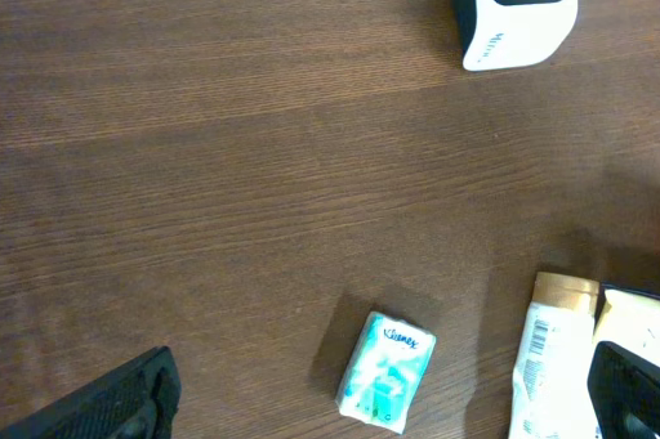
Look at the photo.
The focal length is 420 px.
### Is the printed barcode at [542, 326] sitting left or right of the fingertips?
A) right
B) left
A

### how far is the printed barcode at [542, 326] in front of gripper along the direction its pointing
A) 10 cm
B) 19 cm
B

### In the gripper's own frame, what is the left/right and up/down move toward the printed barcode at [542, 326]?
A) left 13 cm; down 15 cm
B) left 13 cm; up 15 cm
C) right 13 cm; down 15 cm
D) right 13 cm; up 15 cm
C

